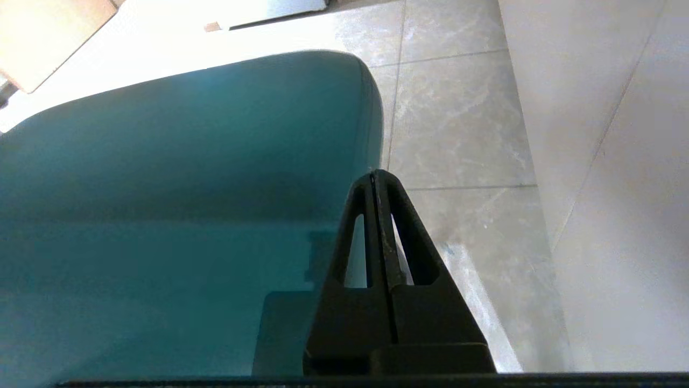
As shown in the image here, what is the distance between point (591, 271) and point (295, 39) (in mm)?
1533

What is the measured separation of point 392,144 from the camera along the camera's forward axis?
104.4cm

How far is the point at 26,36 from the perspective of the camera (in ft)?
6.51

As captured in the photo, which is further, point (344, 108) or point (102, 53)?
point (102, 53)

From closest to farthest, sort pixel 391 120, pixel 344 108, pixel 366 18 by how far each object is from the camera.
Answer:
1. pixel 344 108
2. pixel 391 120
3. pixel 366 18

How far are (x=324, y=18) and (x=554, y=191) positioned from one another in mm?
1423

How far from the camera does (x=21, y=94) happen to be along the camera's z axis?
6.683ft

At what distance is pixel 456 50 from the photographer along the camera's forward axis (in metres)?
1.23

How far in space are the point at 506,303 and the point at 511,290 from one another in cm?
3.1

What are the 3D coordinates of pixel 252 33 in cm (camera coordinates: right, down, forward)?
(-48.1, -83.9, 178.0)

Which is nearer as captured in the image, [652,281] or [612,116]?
[652,281]

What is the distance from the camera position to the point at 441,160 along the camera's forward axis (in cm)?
95.9

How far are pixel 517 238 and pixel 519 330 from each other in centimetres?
20.4

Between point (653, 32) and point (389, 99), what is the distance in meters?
0.90

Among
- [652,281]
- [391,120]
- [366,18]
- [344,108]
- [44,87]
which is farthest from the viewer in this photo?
[44,87]

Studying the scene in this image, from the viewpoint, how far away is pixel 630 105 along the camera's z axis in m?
0.34

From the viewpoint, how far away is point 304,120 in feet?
0.78

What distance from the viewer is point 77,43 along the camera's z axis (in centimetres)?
224.4

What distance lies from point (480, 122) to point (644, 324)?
0.77m

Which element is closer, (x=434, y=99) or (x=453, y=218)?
(x=453, y=218)

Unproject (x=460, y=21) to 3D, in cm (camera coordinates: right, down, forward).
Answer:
(45.4, -67.5, 132.7)

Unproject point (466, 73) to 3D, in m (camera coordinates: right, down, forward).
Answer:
(0.411, -0.410, 1.148)

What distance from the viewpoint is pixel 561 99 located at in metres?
0.58
